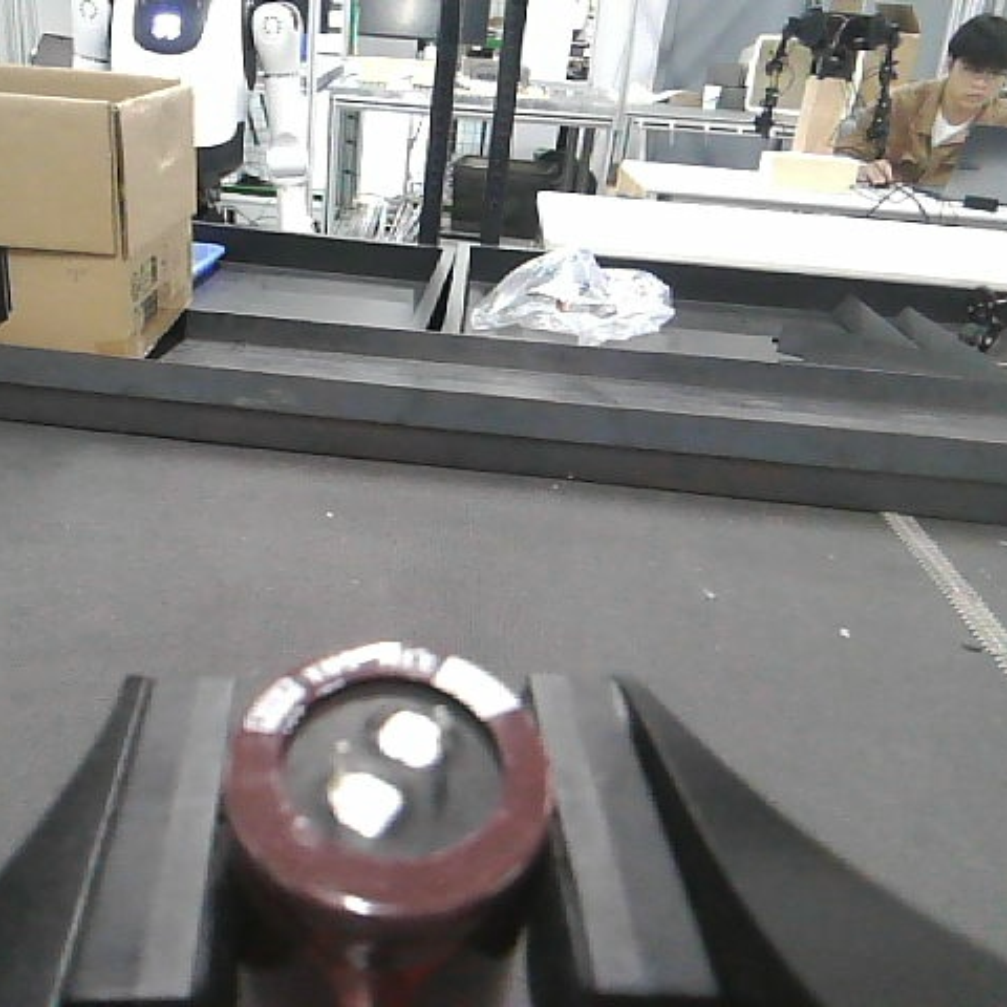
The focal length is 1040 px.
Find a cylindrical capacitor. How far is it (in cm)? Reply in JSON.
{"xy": [391, 796], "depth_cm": 8.7}
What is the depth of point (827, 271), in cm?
183.5
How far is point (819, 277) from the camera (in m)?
1.776
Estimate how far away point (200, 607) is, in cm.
72.9
